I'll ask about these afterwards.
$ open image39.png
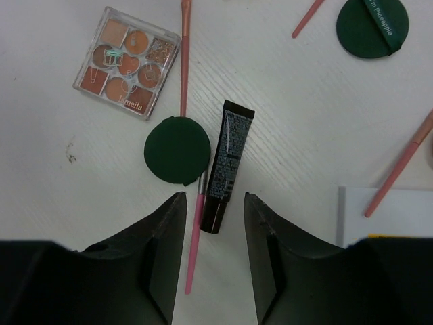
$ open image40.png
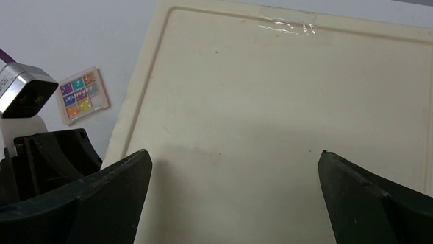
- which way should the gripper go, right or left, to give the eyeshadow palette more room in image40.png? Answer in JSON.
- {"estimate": "right"}
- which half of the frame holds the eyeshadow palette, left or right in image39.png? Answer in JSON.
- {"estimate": "left"}
